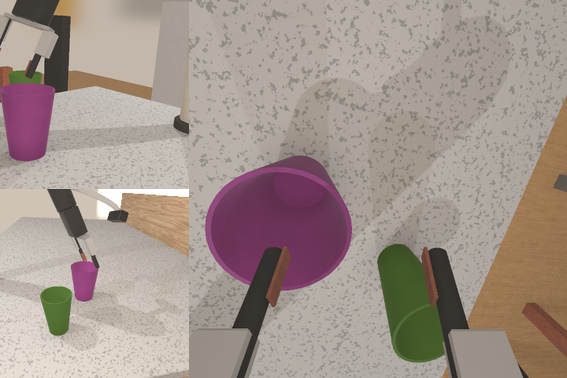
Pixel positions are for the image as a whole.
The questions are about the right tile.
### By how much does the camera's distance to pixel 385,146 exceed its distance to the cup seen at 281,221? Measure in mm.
38 mm

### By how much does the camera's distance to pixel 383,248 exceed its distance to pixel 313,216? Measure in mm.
63 mm

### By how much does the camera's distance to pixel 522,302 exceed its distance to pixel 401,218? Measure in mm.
1548 mm

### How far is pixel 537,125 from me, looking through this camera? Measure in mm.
283 mm

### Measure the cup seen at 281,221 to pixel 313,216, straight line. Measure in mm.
31 mm

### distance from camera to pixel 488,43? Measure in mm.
239 mm

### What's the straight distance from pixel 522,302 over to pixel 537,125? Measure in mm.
2061 mm

